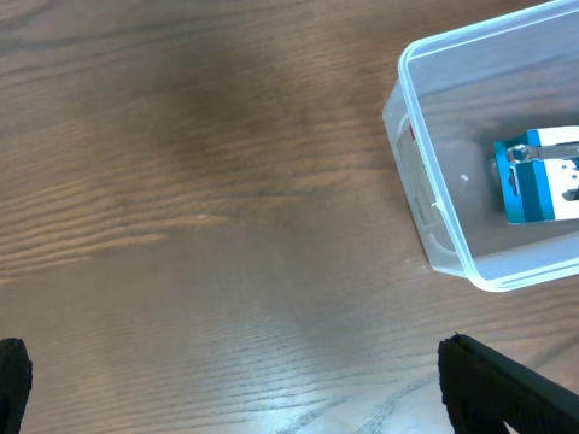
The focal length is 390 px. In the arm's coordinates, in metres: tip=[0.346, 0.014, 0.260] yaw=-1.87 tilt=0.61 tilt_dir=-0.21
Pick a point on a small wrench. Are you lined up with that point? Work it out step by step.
Small wrench: at (521, 152)
Spot straight below the gripper: (267, 299)
Offset right in the picture ≈ 0.215 m
Offset up in the picture ≈ 0.125 m
Picture right, in the arm's axes = (cos(yaw), sin(yaw)) = (cos(-1.87), sin(-1.87)) = (-0.295, -0.956)
Picture up, in the arm's axes = (-sin(yaw), cos(yaw)) = (0.956, -0.295)
Move = offset right × picture right + offset up × picture up = 0.215 × (-0.295, -0.956) + 0.125 × (0.956, -0.295) = (0.056, -0.242) m
Goal = tip + move = (0.346, 0.014) + (0.056, -0.242) = (0.402, -0.228) m
Length of the move = √(0.056² + (-0.242)²) = 0.248 m
Lined up (within 0.02 m)? 0.248 ≥ 0.02, so no
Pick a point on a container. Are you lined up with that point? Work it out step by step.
Container: at (527, 71)
Spot straight below the gripper: (267, 299)
Offset right in the picture ≈ 0.250 m
Offset up in the picture ≈ 0.217 m
Picture right, in the arm's axes = (cos(yaw), sin(yaw)) = (cos(-1.87), sin(-1.87)) = (-0.295, -0.956)
Picture up, in the arm's axes = (-sin(yaw), cos(yaw)) = (0.956, -0.295)
Move = offset right × picture right + offset up × picture up = 0.250 × (-0.295, -0.956) + 0.217 × (0.956, -0.295) = (0.134, -0.303) m
Goal = tip + move = (0.346, 0.014) + (0.134, -0.303) = (0.480, -0.289) m
Length of the move = √(0.134² + (-0.303)²) = 0.331 m
Lined up (within 0.02 m)? 0.331 ≥ 0.02, so no
